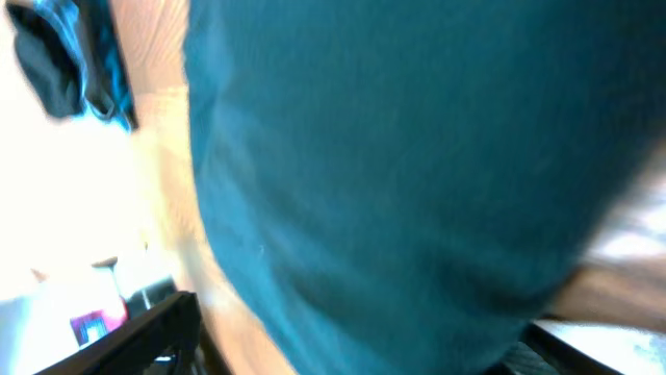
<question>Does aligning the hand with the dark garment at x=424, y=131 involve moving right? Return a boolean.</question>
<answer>True</answer>
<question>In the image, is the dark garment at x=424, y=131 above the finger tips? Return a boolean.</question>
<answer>True</answer>
